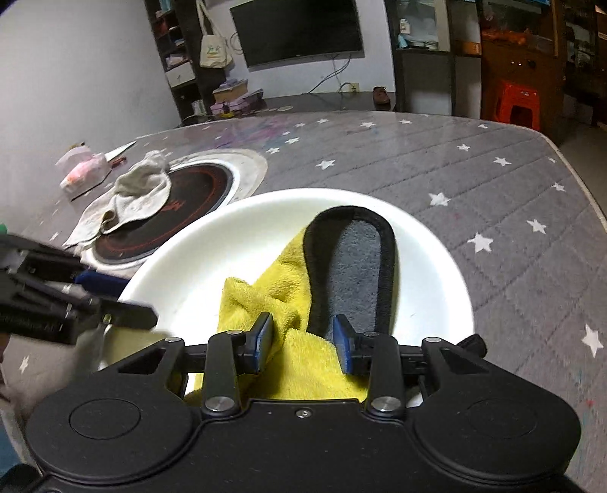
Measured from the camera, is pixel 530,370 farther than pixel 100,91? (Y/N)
N
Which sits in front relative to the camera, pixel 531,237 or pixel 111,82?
pixel 531,237
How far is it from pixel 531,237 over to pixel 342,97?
roughly 82.5 inches
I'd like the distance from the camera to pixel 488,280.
roughly 7.0 inches
